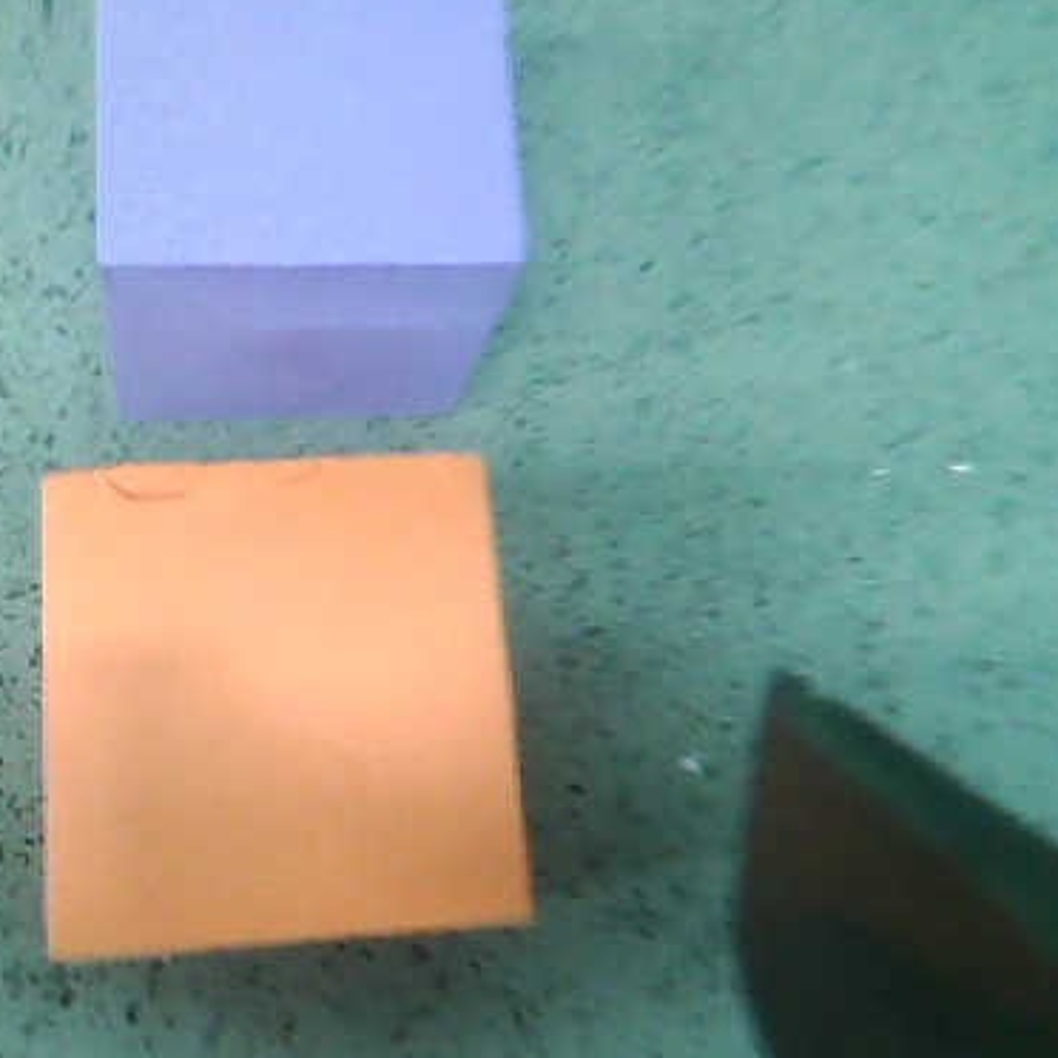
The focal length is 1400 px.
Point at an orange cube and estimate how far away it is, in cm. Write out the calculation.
Position in the image: (277, 740)
Edge pixels: (250, 461), (291, 940)
Apparent size = √((291 − 250)² + (940 − 461)²) = 481 px
Real size ≈ 5.9 cm
Depth = focal length × real size / apparent size = 1400 × 5.9 / 481 = 17.2 cm
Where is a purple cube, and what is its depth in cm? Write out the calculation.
Position in the image: (308, 172)
Edge pixels: (98, 156), (516, 156)
Apparent size = 516 − 98 = 418 px
Real size ≈ 5.8 cm
Depth = focal length × real size / apparent size = 1400 × 5.8 / 418 = 19.4 cm
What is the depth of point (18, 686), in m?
0.229
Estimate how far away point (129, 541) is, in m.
0.177
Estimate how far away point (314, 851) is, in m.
0.168
